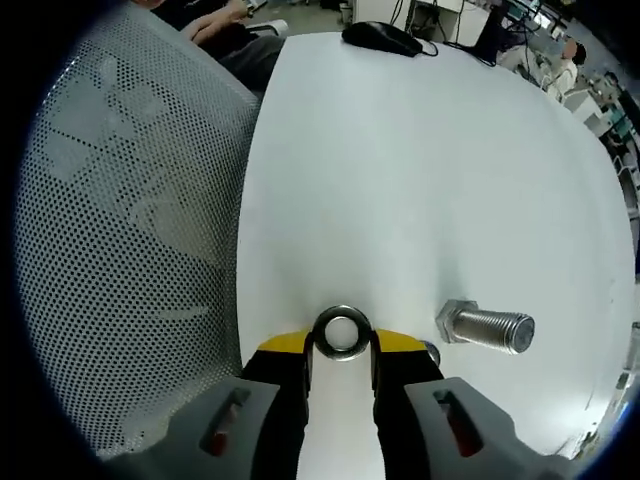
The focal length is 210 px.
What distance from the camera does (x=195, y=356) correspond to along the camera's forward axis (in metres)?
0.11

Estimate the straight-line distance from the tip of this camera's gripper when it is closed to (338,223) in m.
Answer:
0.07

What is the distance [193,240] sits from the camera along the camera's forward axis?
0.420 ft

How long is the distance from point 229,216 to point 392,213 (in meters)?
0.13

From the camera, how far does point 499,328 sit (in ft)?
0.24

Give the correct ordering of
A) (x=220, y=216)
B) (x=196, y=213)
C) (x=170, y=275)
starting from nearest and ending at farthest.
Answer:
(x=170, y=275), (x=196, y=213), (x=220, y=216)

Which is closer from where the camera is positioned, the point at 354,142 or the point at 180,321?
the point at 180,321

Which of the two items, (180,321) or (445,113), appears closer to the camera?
(180,321)

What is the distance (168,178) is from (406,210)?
0.16 m

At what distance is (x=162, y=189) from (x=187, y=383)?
140 mm

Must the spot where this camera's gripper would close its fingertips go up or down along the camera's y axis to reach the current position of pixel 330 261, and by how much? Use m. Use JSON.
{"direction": "up", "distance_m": 0.042}

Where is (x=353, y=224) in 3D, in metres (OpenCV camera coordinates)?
(0.013, -0.009, 0.133)

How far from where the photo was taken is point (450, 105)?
16.1 cm

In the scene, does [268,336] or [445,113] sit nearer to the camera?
[268,336]

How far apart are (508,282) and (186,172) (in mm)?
253

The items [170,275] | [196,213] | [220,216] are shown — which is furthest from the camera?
[220,216]

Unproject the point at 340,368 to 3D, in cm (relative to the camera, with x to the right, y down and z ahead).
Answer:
(0.5, 7.8, 11.1)

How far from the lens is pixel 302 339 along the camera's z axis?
0.09 metres

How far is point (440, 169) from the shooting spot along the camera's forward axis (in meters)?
0.14

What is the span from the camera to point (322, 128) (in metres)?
0.15

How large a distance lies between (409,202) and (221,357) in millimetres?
185

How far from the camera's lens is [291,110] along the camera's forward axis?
161mm

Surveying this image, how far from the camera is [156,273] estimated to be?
0.10 metres

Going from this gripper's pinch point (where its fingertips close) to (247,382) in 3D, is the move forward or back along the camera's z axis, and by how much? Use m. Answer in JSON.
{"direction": "back", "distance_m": 0.074}

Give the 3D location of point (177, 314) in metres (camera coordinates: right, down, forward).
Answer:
(-0.106, 0.052, 0.110)

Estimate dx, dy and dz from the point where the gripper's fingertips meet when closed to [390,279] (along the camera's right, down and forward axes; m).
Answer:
(0.024, -0.031, -0.004)

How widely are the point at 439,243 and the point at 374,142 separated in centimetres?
8.9
